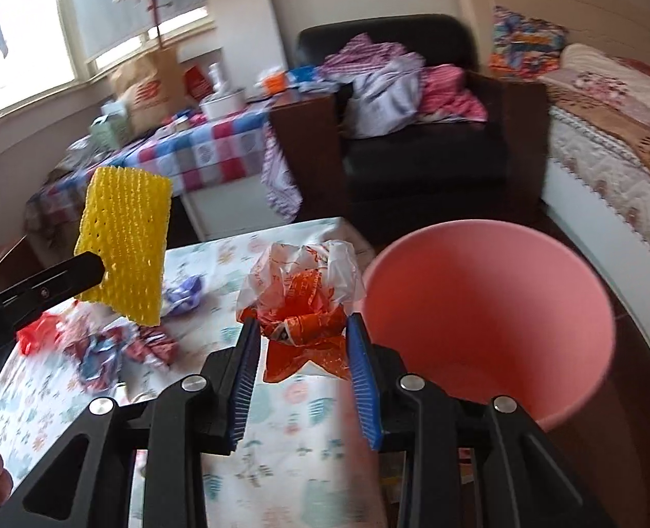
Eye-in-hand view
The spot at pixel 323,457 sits 18 centimetres from the camera.
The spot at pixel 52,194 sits 98 centimetres from the camera.
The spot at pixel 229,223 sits 114 centimetres from the camera.
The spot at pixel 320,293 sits 13 centimetres from the camera.
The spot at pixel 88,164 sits 106 centimetres from the camera.
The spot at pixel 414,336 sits 32 centimetres from the camera.
